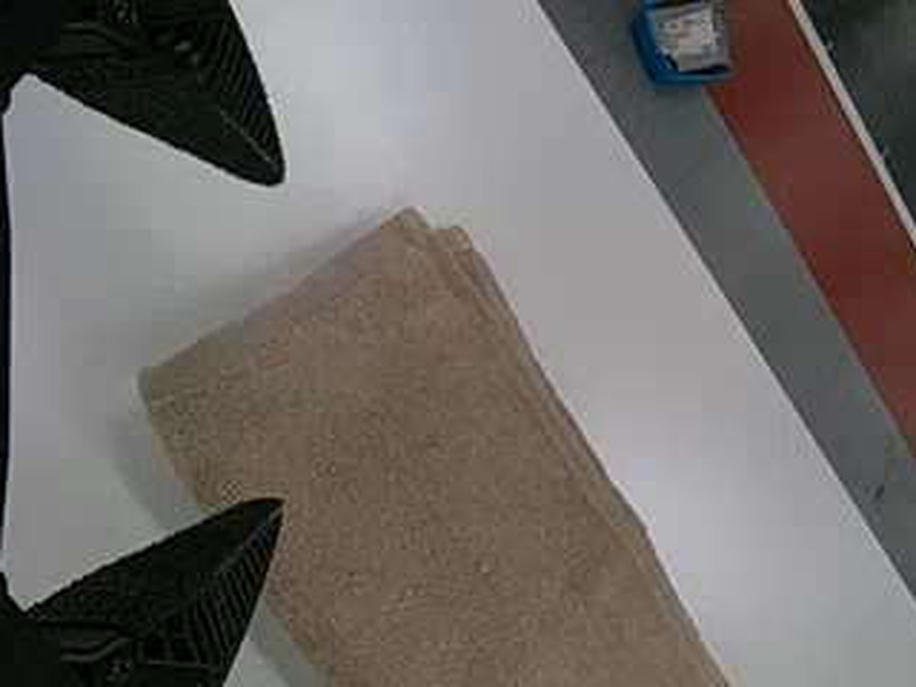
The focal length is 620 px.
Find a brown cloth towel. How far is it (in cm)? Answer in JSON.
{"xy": [362, 405], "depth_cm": 28.0}
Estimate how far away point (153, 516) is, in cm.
22.7
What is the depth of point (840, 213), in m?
2.32
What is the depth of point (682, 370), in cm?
40.8
